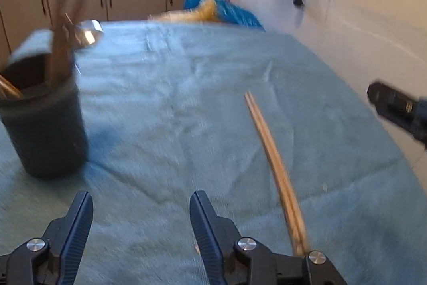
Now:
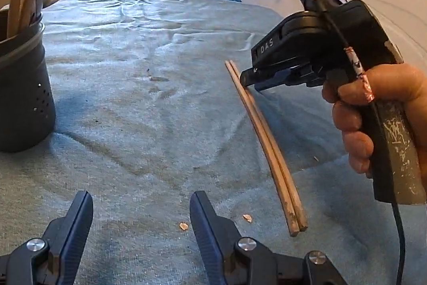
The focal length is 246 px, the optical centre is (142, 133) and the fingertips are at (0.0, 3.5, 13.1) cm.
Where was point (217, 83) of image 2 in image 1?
[236, 117]
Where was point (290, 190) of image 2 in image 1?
[296, 216]
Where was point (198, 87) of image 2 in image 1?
[218, 121]
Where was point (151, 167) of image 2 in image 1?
[173, 196]
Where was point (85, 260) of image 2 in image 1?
[112, 275]
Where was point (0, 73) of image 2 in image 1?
[41, 115]
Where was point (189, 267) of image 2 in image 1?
[201, 284]
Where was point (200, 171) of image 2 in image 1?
[216, 201]
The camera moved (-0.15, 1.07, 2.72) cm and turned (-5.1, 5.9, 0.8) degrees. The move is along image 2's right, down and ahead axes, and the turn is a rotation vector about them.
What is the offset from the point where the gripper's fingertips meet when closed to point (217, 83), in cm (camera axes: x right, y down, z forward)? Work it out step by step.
Match in image 1: (236, 117)
Lens distortion: too large to triangulate
Depth by eye ≈ 27.4 cm
Right of the camera ≈ 8.9 cm
Down from the camera ≈ -5.9 cm
Offset = (right, down, depth) - fingertips = (8.9, -5.9, 27.4) - (0.0, 3.5, 13.1) = (8.9, -9.4, 14.3) cm
Would closing now pinch that exact spot? no
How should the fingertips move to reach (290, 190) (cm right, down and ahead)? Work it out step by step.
Match in image 1: (296, 216)
Lens distortion: too large to triangulate
Depth by eye ≈ 17.2 cm
Right of the camera ≈ 12.2 cm
Down from the camera ≈ 4.6 cm
Offset = (right, down, depth) - fingertips = (12.2, 4.6, 17.2) - (0.0, 3.5, 13.1) = (12.2, 1.1, 4.1) cm
Would closing now pinch that exact spot? no
